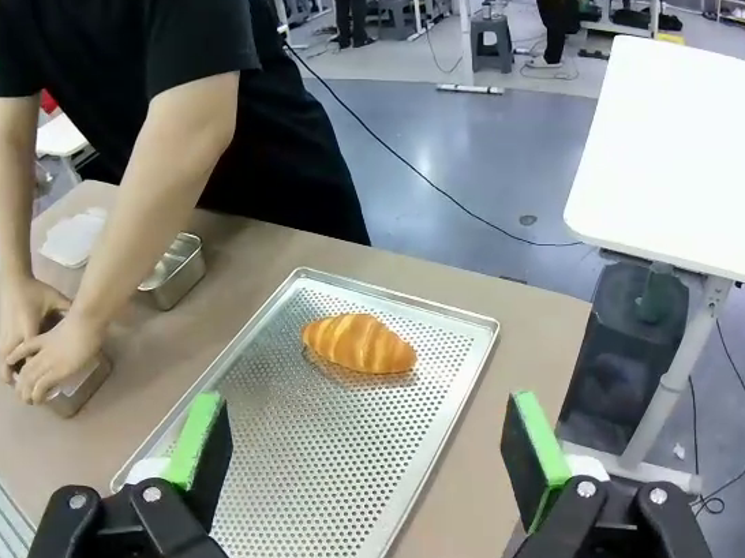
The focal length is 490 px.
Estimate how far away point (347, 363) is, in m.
0.548
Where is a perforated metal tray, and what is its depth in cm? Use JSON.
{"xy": [339, 446], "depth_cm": 49.5}
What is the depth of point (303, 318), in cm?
64.7
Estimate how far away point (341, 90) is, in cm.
370.3
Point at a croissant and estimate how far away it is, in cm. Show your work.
Location: (356, 341)
Edges: (304, 343), (407, 343)
Apparent size = 407 - 304 = 103 px
Actual size ≈ 12.2 cm
Depth = focal length × actual size / apparent size = 490 × 12.2 / 103 = 58.0 cm
